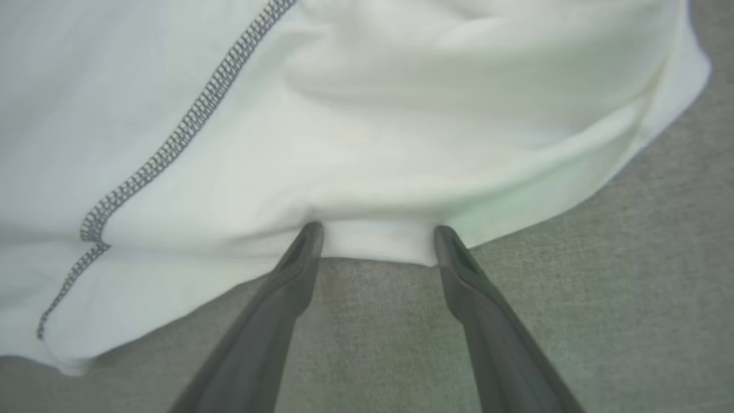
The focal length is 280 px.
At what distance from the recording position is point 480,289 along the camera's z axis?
75 mm

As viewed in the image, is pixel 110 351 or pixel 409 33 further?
pixel 110 351

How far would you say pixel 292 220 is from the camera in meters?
0.102

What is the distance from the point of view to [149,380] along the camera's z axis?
0.391 ft

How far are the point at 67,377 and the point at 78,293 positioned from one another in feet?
0.157

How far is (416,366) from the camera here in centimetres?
10.5

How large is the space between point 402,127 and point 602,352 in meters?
0.106

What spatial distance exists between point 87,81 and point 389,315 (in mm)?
160

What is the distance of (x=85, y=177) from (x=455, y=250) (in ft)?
0.477

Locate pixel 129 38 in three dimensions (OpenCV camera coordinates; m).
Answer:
(-0.098, -0.070, 0.111)

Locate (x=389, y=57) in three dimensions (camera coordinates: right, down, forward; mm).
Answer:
(7, -50, 94)

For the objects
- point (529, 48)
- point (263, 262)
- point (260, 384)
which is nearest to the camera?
point (260, 384)

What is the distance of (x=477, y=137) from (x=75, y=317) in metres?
0.182

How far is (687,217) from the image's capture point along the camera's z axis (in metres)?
0.094

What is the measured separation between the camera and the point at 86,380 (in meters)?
0.124

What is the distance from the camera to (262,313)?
6.9cm

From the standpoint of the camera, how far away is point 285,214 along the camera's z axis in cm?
10.1

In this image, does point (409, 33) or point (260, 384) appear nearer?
point (260, 384)

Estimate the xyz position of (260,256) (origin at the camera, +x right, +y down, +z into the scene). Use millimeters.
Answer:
(-42, 19, 110)

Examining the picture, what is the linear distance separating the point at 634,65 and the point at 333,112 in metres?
0.104

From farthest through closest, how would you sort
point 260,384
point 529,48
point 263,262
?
point 263,262, point 529,48, point 260,384

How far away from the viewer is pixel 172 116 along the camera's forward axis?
10.7cm

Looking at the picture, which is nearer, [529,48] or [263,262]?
[529,48]
